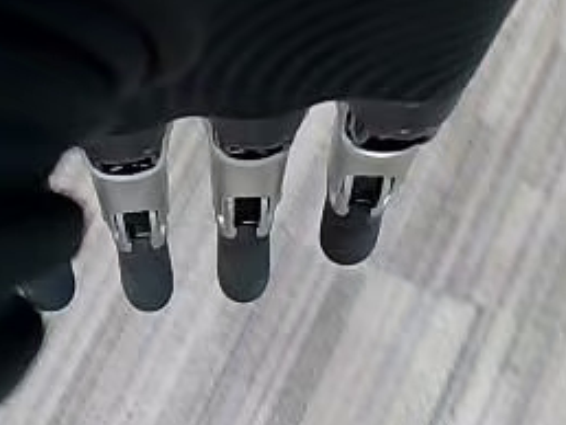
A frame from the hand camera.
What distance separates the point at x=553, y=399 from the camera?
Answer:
roughly 0.614 metres
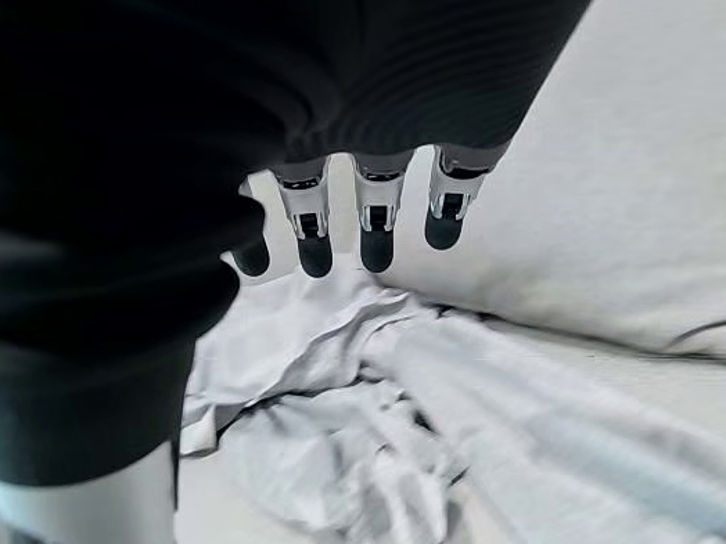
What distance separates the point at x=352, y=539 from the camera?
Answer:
roughly 0.270 metres
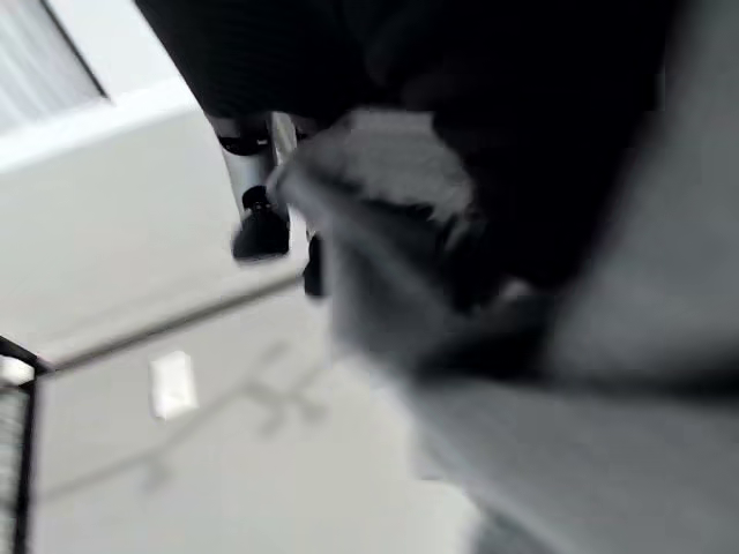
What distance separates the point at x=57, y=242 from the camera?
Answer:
roughly 0.787 metres
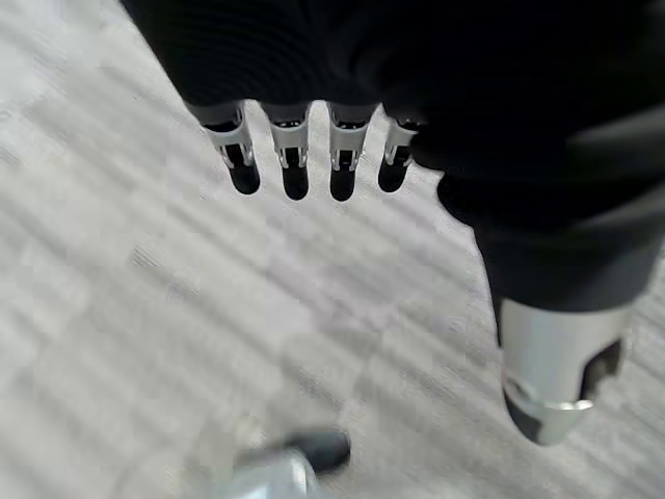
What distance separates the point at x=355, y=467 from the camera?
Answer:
roughly 0.538 metres
